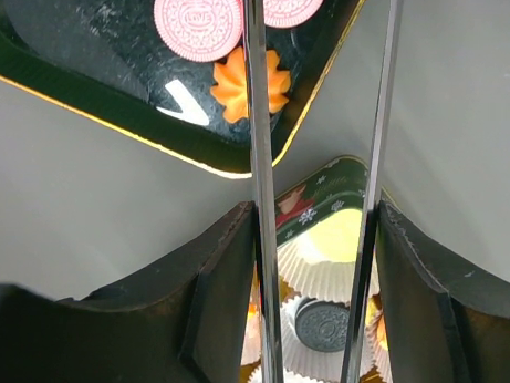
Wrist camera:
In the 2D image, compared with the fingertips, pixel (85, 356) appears lower.
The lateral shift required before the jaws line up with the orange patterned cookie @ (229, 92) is 46 mm to the left.
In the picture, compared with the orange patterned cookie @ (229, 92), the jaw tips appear lower.
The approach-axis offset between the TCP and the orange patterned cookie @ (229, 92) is 93 mm.
